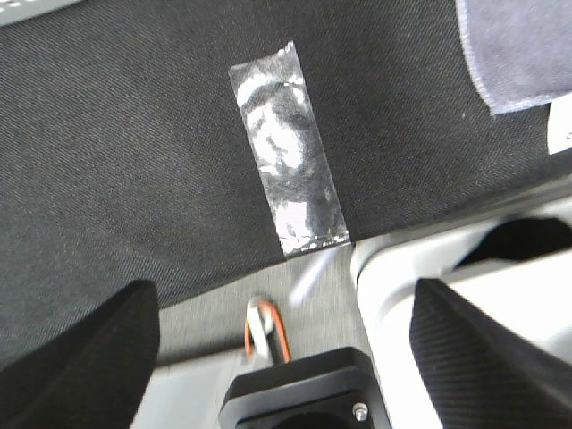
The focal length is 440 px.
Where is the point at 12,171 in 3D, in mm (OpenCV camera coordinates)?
(-183, -16, 300)

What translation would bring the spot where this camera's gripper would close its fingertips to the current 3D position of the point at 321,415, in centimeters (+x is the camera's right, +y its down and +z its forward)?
(1.3, 4.6, 3.7)

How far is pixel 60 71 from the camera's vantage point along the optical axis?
0.943ft

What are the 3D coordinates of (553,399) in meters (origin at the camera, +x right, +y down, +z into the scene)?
(0.040, 0.031, 0.066)

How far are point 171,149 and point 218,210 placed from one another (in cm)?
5.1

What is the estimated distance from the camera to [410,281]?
282 mm

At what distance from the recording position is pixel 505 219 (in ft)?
0.928

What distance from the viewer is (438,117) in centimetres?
27.8

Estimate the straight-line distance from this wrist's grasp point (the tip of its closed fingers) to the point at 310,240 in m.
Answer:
0.176

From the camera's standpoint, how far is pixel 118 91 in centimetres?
28.7

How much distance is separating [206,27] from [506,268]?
0.721 ft

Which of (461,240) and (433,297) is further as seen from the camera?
(461,240)

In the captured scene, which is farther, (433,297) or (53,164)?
(53,164)

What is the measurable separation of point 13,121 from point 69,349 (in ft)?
0.874

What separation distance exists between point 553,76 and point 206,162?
0.219 meters

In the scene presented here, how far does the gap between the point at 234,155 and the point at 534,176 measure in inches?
7.56

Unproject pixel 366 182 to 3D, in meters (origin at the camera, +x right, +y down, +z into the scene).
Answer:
(0.054, -0.008, 0.287)

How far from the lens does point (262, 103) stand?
28.3 centimetres

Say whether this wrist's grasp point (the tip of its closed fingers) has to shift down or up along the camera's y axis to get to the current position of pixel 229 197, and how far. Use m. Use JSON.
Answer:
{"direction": "up", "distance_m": 0.030}

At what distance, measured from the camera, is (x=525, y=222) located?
0.279m

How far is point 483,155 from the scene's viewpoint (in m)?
0.279

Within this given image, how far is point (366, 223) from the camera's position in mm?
291

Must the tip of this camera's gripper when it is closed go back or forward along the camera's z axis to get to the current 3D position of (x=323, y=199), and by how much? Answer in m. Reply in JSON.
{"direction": "forward", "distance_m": 0.170}

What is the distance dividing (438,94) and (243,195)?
0.456ft

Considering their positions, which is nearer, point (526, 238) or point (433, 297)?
point (433, 297)
